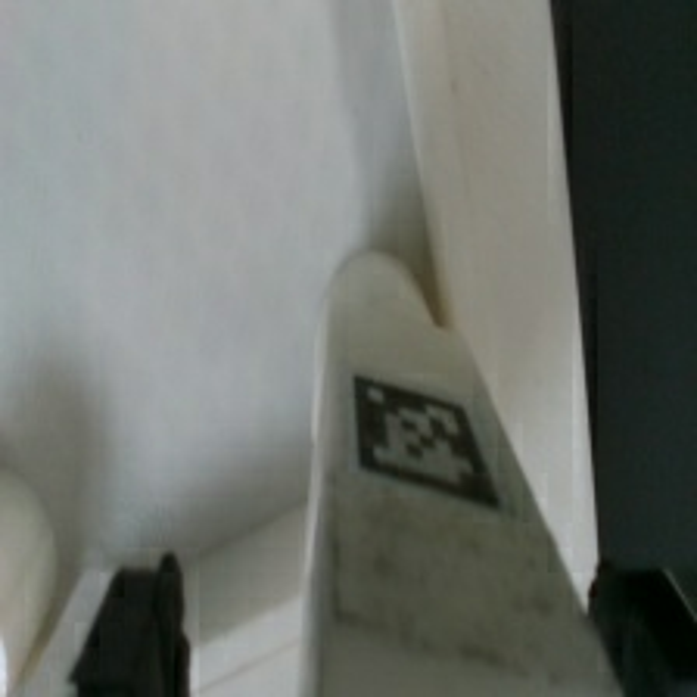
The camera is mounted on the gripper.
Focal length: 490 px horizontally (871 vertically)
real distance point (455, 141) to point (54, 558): 12.9 cm.
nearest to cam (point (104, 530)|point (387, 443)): Point (387, 443).
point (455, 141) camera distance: 10.2 cm.
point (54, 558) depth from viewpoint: 14.3 cm.
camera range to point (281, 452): 14.1 cm.
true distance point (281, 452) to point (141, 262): 4.7 cm.
